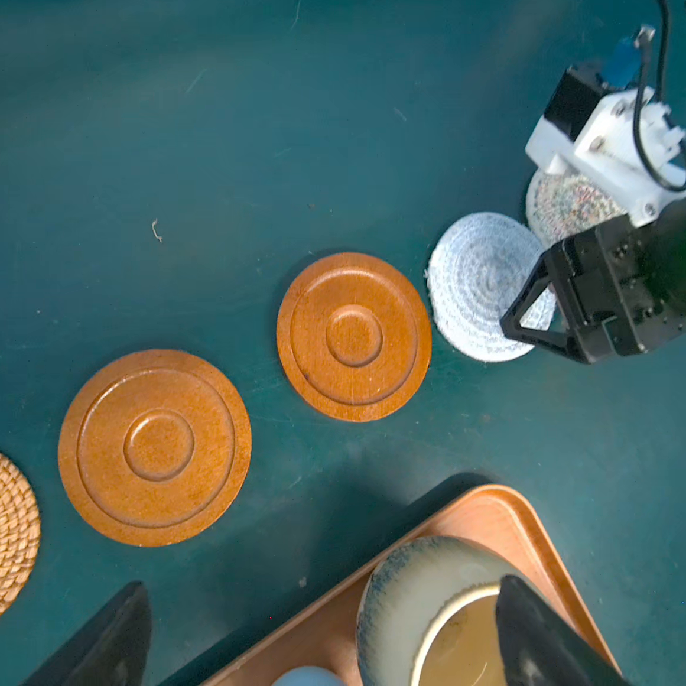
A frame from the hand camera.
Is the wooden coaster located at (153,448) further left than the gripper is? yes
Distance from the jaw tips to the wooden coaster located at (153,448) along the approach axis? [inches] 5.3
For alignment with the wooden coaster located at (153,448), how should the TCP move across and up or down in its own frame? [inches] left: 3.9, then down: 2.4
